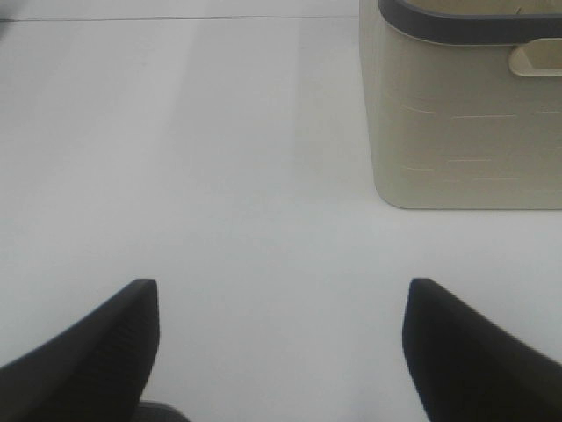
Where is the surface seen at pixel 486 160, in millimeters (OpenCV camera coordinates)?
(176, -30, 380)

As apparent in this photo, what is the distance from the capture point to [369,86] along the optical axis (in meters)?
0.480

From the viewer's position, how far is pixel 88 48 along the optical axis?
672 millimetres

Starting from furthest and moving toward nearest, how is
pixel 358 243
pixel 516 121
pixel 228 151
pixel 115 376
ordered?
pixel 228 151 > pixel 358 243 > pixel 516 121 > pixel 115 376

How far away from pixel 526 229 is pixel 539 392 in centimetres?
41.1

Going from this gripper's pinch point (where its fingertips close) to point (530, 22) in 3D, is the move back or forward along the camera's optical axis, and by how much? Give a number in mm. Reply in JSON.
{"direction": "forward", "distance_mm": 148}

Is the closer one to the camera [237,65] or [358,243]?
[358,243]

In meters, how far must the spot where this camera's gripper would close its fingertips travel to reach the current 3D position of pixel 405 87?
0.256

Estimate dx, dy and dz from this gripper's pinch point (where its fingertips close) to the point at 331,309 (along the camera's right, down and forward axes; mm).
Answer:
(44, 69, 266)

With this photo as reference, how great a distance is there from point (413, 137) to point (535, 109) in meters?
0.088

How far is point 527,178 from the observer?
39.9cm

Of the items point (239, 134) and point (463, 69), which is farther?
point (239, 134)

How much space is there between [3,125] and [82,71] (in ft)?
0.428

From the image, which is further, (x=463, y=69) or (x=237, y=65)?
(x=237, y=65)

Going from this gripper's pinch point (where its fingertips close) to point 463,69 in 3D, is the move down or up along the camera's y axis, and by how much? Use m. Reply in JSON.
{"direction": "up", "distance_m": 0.118}

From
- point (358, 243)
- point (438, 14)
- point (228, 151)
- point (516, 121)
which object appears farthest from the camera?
point (228, 151)

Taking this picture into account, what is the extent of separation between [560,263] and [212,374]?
323mm

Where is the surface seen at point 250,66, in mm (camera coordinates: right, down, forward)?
(-43, -184, 626)

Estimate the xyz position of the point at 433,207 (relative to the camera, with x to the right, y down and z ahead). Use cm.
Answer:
(15.3, 1.1, 44.4)

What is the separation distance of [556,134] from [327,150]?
0.753 ft

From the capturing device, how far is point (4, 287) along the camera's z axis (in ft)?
1.374

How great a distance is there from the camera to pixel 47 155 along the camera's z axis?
20.83 inches

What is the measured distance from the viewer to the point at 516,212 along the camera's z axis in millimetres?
442

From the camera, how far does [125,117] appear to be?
566 mm

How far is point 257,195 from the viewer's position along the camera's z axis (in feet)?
1.558

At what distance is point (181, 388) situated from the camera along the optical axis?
35.1 cm

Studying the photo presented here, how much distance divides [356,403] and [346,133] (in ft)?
0.995
